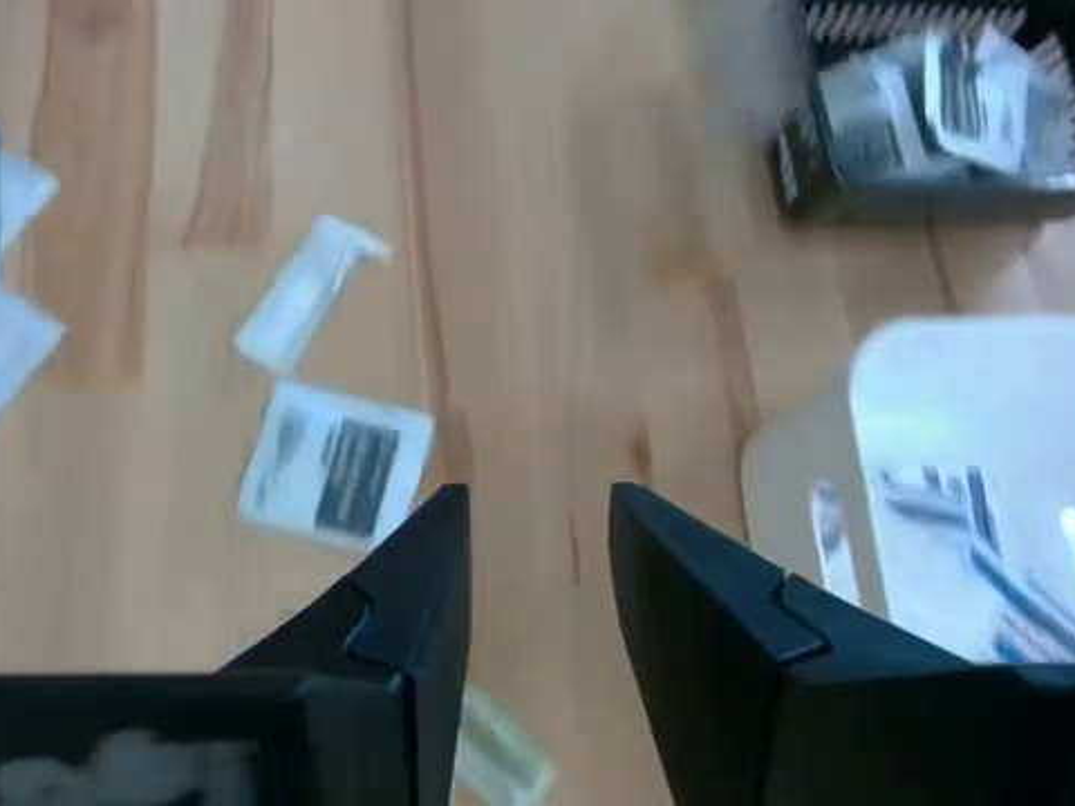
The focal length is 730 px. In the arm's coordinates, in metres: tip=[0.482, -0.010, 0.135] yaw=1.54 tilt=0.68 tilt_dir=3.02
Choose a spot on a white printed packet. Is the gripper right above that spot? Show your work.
White printed packet: pixel (343, 446)
Going straight down, the gripper lands at: (490, 584)
Gap right in the image: about -0.050 m
Gap up in the image: about 0.044 m
Image right, in the arm's axes = (cos(yaw), sin(yaw)) = (cos(1.54), sin(1.54)) = (0.031, 1.000)
Image up, in the arm's axes = (-sin(yaw), cos(yaw)) = (-1.000, 0.031)
Move = gap right * image right + gap up * image up = -0.050 * (0.031, 1.000) + 0.044 * (-1.000, 0.031) = (-0.046, -0.049) m
Goal = tip + move = (0.482, -0.010) + (-0.046, -0.049) = (0.436, -0.059) m
Length of the move = sqrt((-0.046)^2 + (-0.049)^2) = 0.067 m
Lined up (within 0.02 m)? 0.067 >= 0.02, so no
